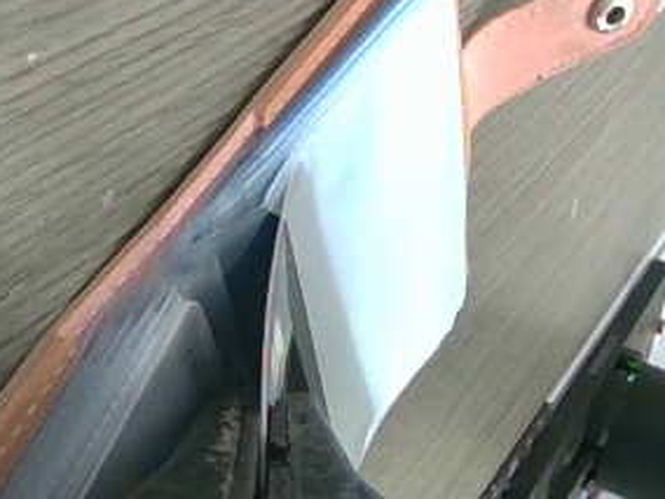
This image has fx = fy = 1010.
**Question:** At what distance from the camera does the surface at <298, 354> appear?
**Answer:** It's about 16.3cm away.

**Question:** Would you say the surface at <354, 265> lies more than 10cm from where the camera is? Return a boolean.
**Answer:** true

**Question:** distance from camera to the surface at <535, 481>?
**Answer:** Somewhere near 40.2cm.

